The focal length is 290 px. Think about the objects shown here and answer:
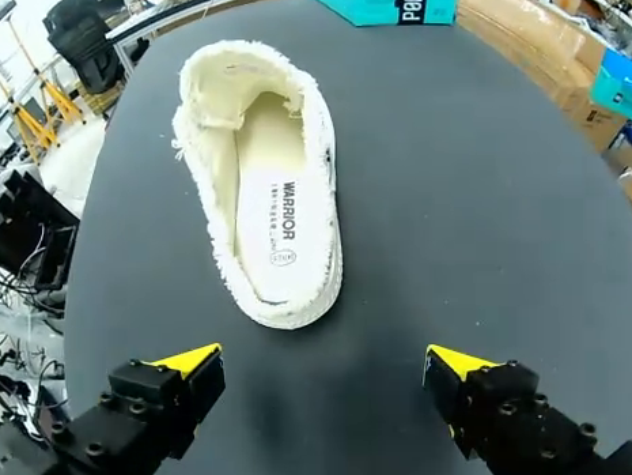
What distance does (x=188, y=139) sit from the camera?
15.2 cm

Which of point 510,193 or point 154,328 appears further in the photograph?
point 510,193

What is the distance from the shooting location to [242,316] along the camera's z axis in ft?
0.635

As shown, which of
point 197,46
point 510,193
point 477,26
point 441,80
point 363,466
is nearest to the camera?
point 363,466

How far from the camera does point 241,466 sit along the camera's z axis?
0.141m

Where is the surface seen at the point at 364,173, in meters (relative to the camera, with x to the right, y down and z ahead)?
(0.043, -0.056, 0.244)

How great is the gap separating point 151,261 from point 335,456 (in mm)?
211

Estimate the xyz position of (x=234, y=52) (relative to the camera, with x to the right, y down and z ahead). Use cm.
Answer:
(-4.7, -10.6, 13.4)

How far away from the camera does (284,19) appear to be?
46.0 centimetres

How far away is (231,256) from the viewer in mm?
168

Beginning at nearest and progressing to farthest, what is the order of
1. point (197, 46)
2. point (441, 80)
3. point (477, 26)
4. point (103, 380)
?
point (103, 380), point (441, 80), point (197, 46), point (477, 26)

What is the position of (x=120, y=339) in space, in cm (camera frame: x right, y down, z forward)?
(-16.6, 8.6, 18.9)

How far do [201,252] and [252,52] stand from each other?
15.6 cm

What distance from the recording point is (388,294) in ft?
0.630

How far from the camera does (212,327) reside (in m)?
0.191

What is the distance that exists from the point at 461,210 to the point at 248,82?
0.195 meters

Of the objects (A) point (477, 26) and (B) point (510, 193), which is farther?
(A) point (477, 26)

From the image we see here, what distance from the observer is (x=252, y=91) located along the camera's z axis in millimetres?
190

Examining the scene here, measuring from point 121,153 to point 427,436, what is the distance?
17.27 inches

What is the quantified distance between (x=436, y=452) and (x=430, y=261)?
139 mm

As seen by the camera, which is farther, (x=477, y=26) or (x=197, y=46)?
(x=477, y=26)

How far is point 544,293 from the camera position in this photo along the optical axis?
6.93 inches

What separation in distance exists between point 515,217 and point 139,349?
340mm
